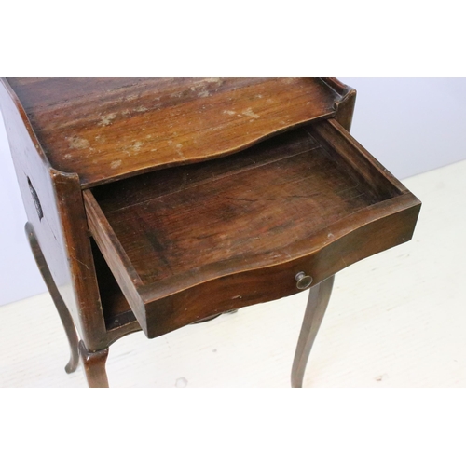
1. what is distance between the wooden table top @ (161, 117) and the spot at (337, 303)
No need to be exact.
58 cm
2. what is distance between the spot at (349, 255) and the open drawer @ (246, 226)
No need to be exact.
12 cm
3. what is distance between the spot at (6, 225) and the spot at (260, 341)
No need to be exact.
40 cm
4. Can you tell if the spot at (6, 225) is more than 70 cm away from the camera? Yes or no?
yes
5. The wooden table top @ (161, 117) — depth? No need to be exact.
118 cm
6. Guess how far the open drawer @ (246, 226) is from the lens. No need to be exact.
117 cm
